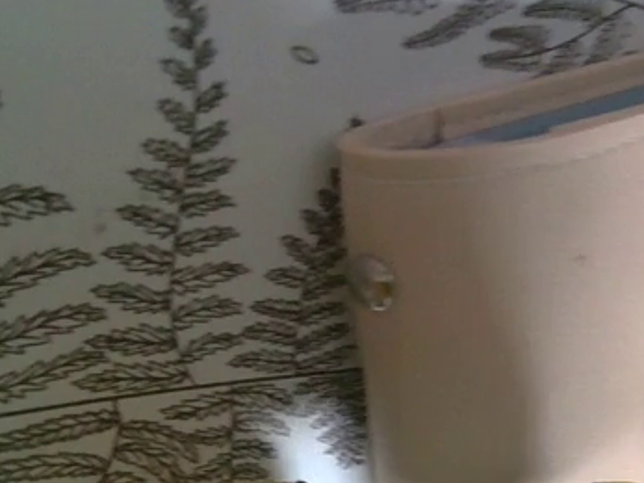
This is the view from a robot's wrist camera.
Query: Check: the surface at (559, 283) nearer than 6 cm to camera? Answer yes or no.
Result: No
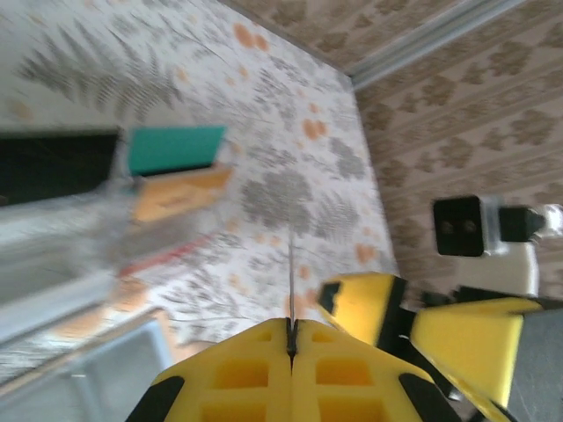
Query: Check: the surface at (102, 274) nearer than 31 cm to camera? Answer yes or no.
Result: Yes
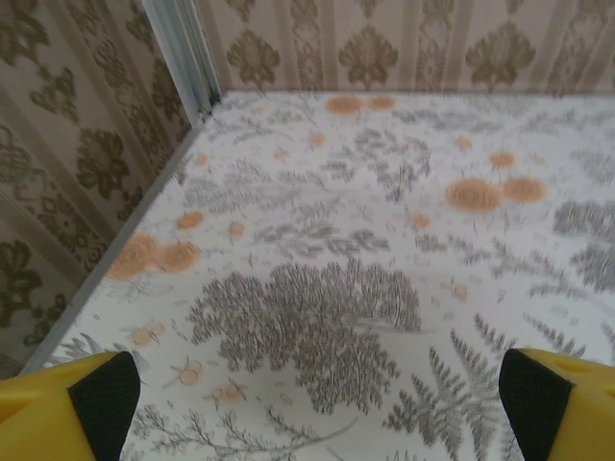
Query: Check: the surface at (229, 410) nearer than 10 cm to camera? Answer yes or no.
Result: No
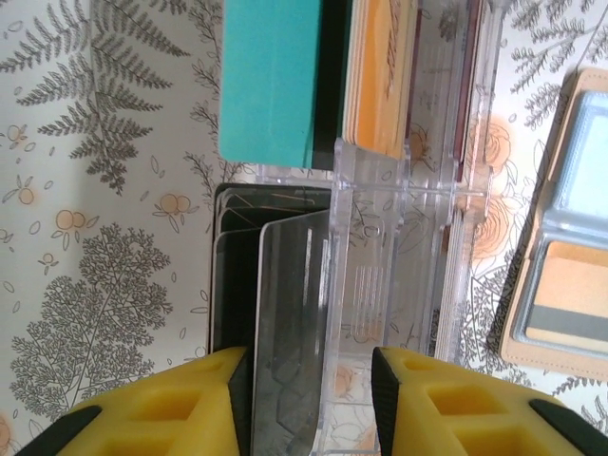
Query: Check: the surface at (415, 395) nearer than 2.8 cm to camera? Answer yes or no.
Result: No
